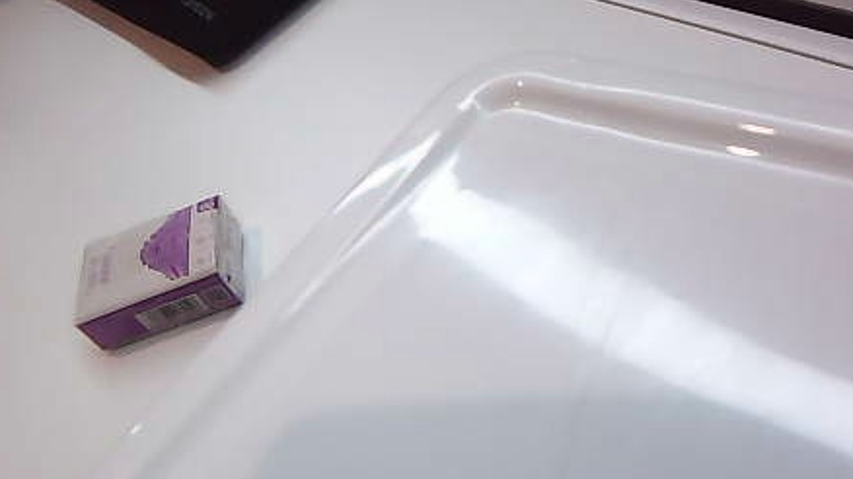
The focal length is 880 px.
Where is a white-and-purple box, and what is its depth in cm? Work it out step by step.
Pixel: (168, 273)
Endpoints: (77, 304), (242, 244)
Size in the image = √((242 - 77)² + (304 - 244)²) = 176 px
Real size ≈ 8.0 cm
Distance = focal length · real size / size in the image = 880 · 8.0 / 176 = 40.0 cm
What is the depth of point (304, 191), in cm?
43.6
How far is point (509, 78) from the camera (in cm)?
42.4
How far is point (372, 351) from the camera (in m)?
0.355
